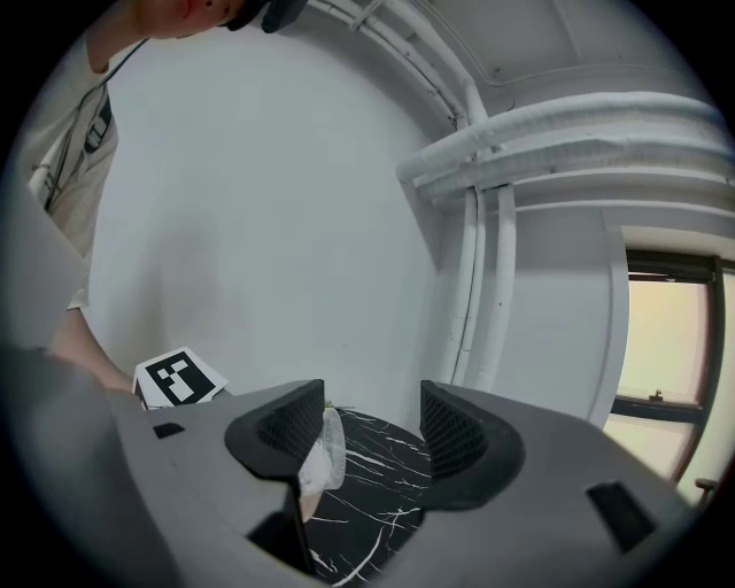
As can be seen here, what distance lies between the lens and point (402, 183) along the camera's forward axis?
3.258 ft

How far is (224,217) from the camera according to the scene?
47.7cm

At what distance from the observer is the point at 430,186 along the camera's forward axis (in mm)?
1004

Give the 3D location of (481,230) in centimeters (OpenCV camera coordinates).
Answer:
(61.1, -35.3, 83.2)

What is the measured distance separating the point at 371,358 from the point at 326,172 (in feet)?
3.165

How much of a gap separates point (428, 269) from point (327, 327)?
2.678 feet

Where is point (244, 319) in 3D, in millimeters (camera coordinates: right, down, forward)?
(-457, 92, 548)

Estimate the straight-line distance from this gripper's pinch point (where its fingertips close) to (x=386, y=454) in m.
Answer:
0.625

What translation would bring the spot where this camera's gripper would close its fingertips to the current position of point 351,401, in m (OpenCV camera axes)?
(-0.093, 0.529, 0.753)

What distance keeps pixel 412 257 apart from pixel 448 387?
1.060 m

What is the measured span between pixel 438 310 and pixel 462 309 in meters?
0.371

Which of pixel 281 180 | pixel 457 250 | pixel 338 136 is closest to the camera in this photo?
pixel 281 180

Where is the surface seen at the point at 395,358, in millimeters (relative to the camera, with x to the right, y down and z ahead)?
(158, 403, 1046)

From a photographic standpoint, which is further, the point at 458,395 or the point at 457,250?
the point at 457,250

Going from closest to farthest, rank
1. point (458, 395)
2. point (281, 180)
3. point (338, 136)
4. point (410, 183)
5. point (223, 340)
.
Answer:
point (458, 395)
point (223, 340)
point (281, 180)
point (338, 136)
point (410, 183)

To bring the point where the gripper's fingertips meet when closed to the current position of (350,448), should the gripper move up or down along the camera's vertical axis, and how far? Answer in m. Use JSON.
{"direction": "down", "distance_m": 0.478}

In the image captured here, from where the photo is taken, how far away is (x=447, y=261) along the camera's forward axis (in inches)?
48.15

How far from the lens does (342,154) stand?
28.77 inches

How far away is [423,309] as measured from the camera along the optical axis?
1.185m

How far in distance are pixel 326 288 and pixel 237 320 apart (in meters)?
0.376

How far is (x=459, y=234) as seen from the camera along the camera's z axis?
1.179 m

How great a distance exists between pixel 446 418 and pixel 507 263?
91.0 centimetres

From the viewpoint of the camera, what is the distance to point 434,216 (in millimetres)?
1223

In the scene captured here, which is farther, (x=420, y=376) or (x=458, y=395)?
(x=420, y=376)

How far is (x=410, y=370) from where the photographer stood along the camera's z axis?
115.3cm

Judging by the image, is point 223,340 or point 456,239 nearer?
point 223,340

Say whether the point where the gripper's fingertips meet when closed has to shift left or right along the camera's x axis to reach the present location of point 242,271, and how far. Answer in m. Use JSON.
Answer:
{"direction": "left", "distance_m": 0.446}
